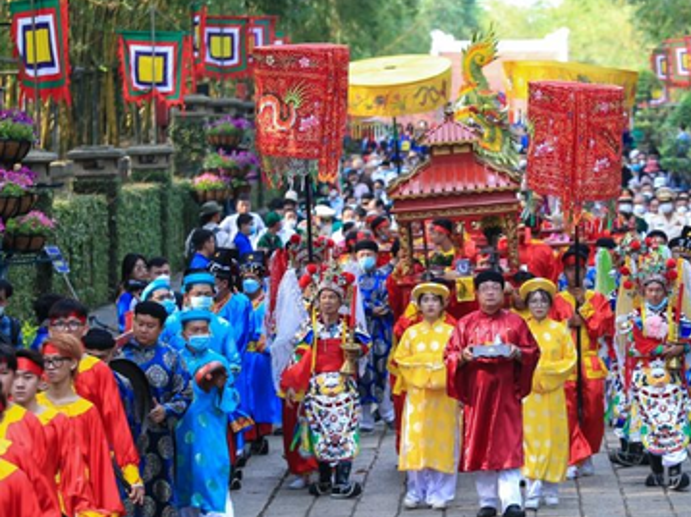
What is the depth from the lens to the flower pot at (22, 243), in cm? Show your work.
Opposite edges: (2, 241), (45, 244)
True size across the view: about 36.8 cm
Apparent size = sqrt((45 - 2)^2 + (244 - 241)^2) = 43 px
Focal length: about 2030 px
Depth = focal length * true size / apparent size = 2030 * 36.8 / 43 = 1737.3 cm
